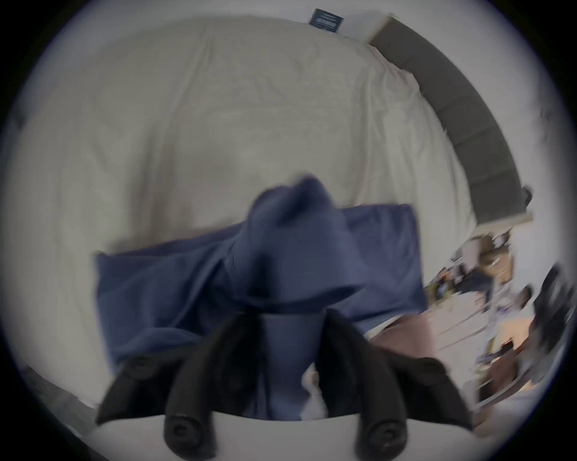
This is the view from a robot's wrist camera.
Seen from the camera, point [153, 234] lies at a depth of 11.8 cm.
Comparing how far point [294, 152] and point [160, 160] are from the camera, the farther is point [294, 152].
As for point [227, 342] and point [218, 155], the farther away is point [218, 155].
